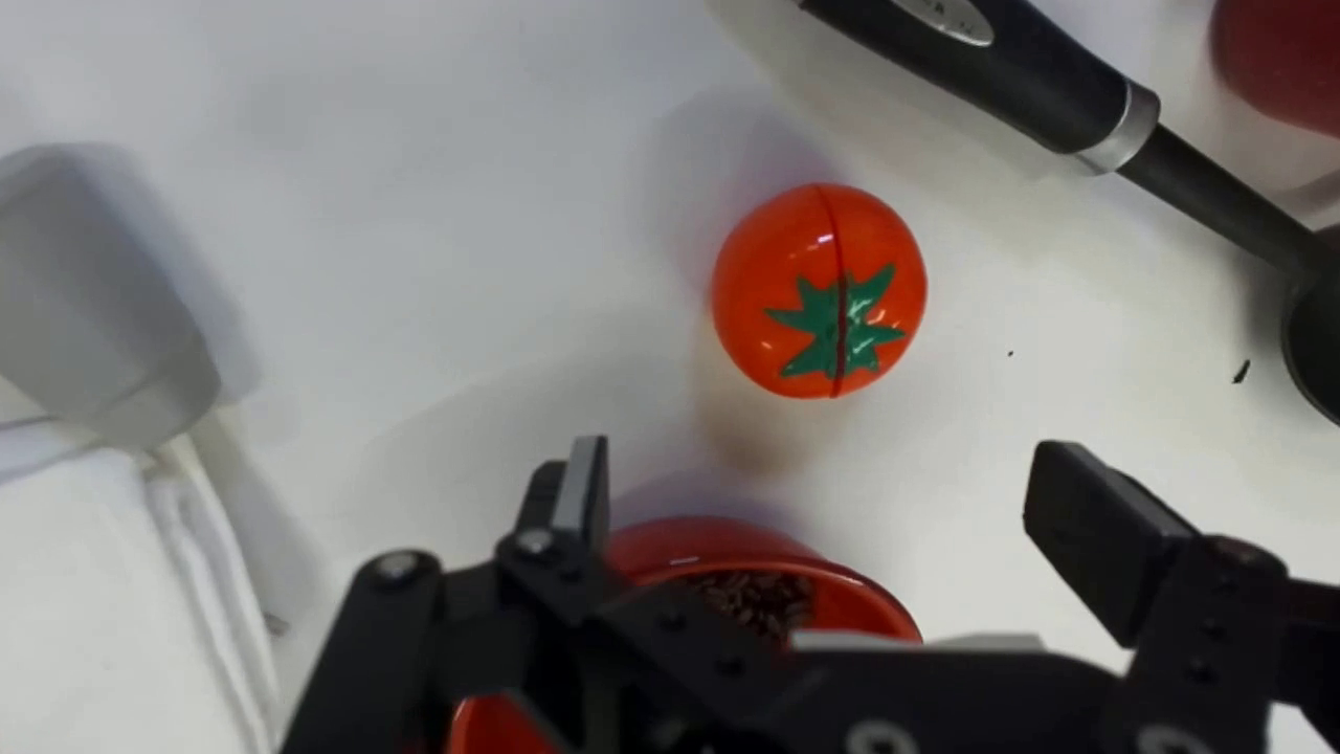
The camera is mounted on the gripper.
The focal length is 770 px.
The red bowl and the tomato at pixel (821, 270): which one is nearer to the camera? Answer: The tomato is closer to the camera.
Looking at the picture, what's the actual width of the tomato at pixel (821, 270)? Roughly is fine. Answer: 6 cm wide.
